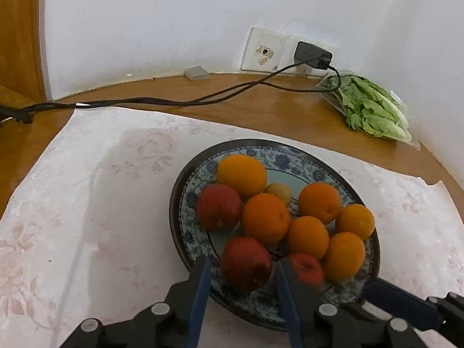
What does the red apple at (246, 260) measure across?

3.2 cm.

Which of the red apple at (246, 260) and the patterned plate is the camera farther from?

The patterned plate.

